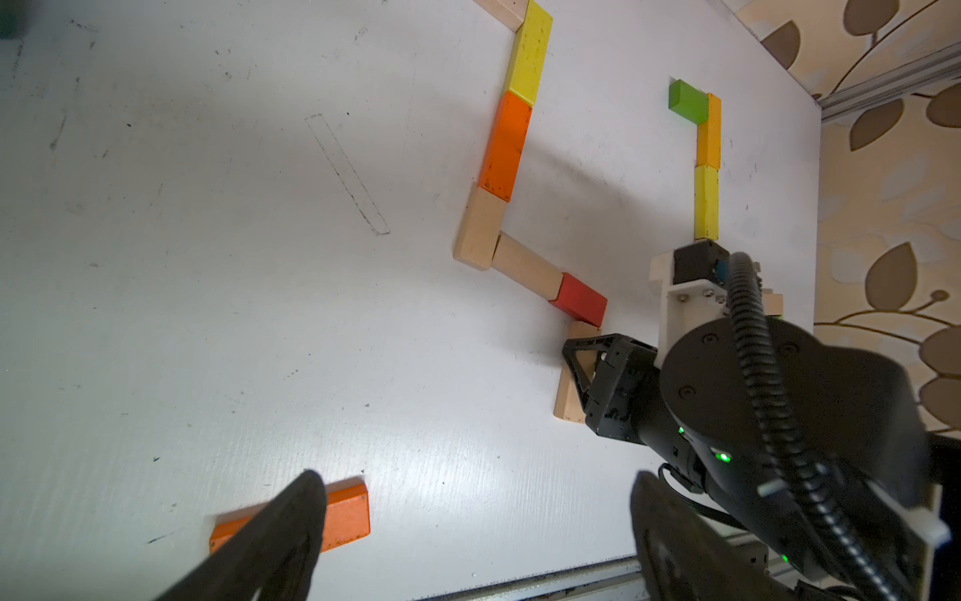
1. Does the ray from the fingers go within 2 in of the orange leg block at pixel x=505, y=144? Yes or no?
no
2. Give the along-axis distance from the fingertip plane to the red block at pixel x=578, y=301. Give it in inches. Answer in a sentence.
The gripper's remaining advance to be level with the red block at pixel x=578, y=301 is 8.7 in.
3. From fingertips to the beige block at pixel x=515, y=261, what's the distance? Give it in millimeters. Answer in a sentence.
The gap from the gripper tips to the beige block at pixel x=515, y=261 is around 213 mm.
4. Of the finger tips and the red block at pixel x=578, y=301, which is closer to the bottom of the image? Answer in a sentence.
The finger tips are closer to the bottom edge than the red block at pixel x=578, y=301.
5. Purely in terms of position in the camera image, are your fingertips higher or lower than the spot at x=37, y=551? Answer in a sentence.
The fingertips are higher in the camera image.
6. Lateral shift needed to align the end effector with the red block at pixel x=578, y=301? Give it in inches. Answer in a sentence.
Lining my fingers up with the red block at pixel x=578, y=301 takes a sideways move of 3.8 in to the right.
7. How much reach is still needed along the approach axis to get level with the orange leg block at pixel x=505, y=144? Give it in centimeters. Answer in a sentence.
The approach-axis offset between the TCP and the orange leg block at pixel x=505, y=144 is 25.2 cm.
